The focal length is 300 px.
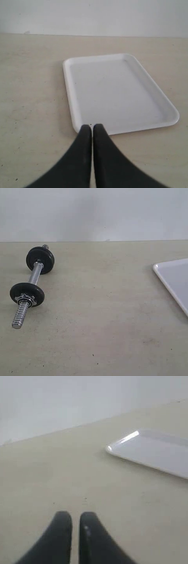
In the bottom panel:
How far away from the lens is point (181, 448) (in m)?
0.645

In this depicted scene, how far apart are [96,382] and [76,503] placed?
370 millimetres

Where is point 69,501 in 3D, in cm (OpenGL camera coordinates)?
(-3.7, -4.6, -44.9)

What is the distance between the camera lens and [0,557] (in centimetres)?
34.3

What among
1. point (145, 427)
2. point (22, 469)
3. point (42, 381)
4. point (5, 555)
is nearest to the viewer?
point (5, 555)

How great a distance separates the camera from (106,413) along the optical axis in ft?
2.544

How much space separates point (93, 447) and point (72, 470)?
116mm

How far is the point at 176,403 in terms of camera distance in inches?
38.12

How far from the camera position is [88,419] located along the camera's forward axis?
740 millimetres

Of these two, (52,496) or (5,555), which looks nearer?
(5,555)

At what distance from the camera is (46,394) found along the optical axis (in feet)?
2.075

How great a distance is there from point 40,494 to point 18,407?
22.7cm

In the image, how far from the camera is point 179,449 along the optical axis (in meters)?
0.642

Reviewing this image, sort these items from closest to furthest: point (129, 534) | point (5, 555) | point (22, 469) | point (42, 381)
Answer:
point (5, 555)
point (129, 534)
point (22, 469)
point (42, 381)

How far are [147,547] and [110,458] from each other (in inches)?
9.53

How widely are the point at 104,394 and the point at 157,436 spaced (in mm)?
167

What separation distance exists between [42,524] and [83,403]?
0.388 meters

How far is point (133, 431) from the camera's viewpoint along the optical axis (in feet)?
2.404

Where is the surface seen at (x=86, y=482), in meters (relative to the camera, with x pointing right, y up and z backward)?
(-0.013, -0.020, -0.504)

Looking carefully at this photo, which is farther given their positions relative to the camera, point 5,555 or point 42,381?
point 42,381

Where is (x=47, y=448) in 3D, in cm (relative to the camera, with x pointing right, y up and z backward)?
(-9.6, 4.5, -61.4)

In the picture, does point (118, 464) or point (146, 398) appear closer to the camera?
point (118, 464)

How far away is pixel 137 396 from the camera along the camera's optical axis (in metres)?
0.827
